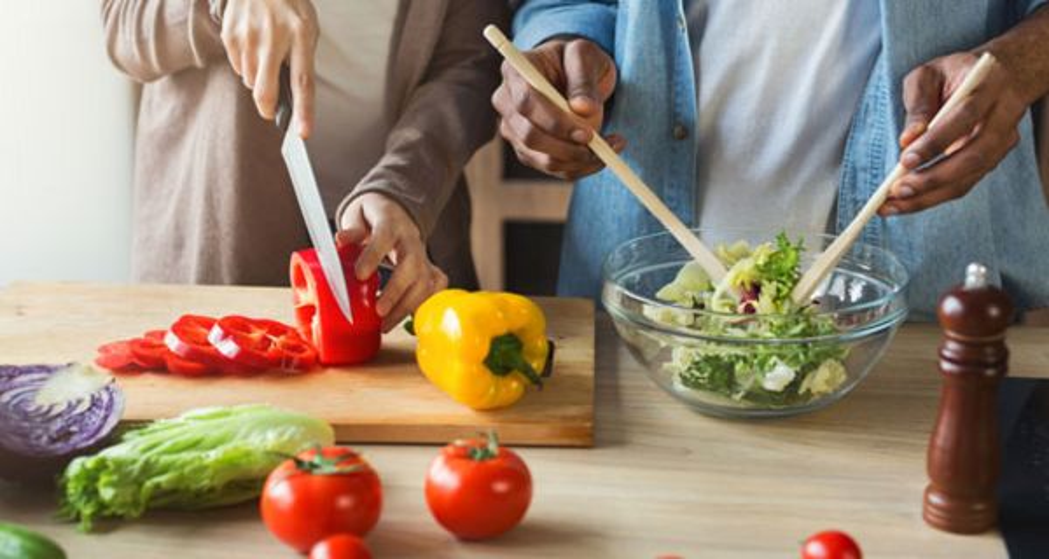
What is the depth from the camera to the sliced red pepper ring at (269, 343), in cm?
173.3
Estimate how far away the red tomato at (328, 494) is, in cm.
127.3
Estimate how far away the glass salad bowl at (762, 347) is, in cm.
157.1
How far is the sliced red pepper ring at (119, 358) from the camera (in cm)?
171.5
